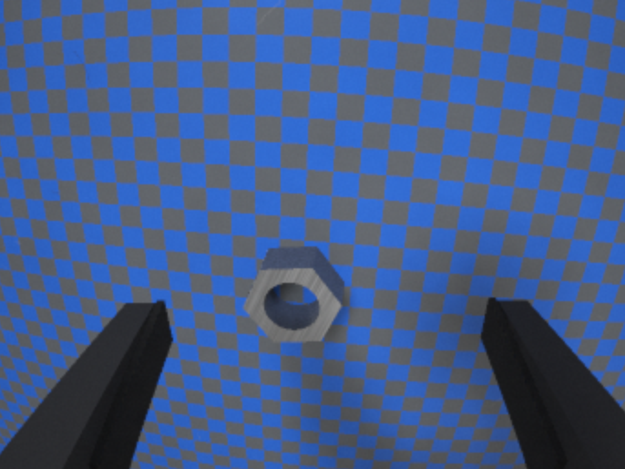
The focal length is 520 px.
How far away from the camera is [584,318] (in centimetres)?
19.9

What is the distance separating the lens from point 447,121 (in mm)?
171

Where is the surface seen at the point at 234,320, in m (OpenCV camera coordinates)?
(-0.033, 0.036, 0.217)

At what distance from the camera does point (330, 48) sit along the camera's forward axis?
165mm

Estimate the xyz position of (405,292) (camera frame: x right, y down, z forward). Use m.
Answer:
(0.036, 0.023, 0.202)

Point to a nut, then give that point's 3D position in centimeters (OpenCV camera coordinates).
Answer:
[288, 314], at (-0.9, 3.1, 20.3)

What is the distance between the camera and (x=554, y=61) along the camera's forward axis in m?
0.157

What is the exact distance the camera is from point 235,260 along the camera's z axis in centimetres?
20.4

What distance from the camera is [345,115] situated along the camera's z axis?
174 millimetres

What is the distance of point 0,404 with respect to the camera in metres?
0.267

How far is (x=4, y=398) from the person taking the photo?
26.4 centimetres
